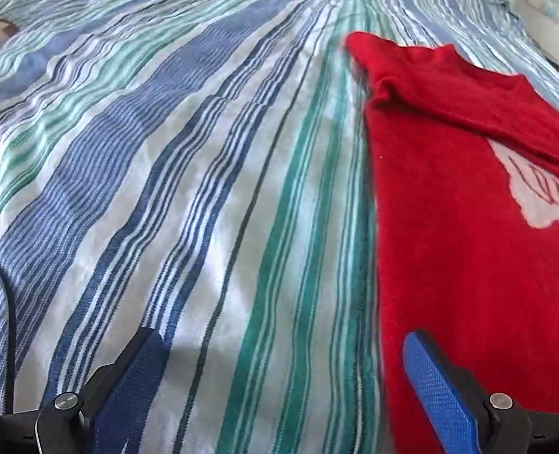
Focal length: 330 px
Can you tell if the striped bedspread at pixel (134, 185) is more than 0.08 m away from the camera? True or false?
true
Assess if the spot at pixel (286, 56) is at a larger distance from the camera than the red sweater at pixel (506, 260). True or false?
true
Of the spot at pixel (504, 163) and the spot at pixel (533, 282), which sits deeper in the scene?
the spot at pixel (504, 163)
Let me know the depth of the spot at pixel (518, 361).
0.121 m
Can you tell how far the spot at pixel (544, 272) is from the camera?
0.156 m
